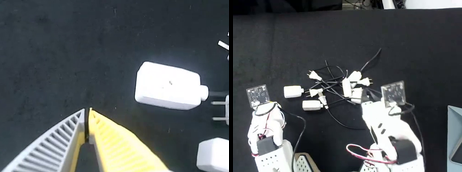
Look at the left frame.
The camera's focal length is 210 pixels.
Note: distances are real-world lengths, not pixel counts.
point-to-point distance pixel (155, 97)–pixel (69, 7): 132 mm
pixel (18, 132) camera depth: 169 mm
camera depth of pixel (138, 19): 214 mm
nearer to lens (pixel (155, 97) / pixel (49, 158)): pixel (49, 158)
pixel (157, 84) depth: 166 mm
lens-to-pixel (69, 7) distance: 218 mm
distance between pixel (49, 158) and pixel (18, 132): 96 mm
